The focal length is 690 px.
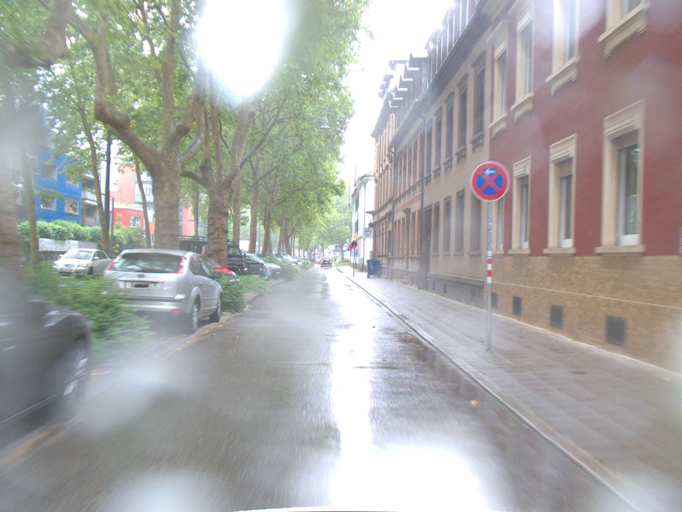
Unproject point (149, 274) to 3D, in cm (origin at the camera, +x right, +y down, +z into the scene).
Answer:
(-340, 31, 1219)

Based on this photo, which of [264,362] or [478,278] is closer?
[264,362]

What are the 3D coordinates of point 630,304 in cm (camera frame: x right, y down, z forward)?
(416, 65, 990)

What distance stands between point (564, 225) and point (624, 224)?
2.63m

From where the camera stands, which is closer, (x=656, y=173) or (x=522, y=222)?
(x=656, y=173)

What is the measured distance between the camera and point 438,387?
312 inches

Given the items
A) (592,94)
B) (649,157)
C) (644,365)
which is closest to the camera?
(644,365)

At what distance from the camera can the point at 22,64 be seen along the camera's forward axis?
10.3 meters

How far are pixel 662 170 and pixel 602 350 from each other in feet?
8.31

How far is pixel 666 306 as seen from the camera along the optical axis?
8926 millimetres

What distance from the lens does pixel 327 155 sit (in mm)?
54763

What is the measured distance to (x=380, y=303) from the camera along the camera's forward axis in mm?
21465

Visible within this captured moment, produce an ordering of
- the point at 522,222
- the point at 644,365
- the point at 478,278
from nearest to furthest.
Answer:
the point at 644,365
the point at 522,222
the point at 478,278

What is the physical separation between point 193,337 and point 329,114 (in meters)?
33.4

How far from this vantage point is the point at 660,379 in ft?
26.0

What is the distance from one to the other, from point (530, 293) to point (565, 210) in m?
2.17

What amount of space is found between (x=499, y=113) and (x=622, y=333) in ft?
30.4

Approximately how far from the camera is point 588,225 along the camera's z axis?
11.8m

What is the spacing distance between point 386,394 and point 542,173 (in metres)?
8.33

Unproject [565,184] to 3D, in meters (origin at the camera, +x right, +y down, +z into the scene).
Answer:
(4.37, -1.32, 13.42)

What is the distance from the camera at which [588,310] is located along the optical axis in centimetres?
1160

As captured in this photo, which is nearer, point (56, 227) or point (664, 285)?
point (664, 285)

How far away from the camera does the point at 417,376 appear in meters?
8.56
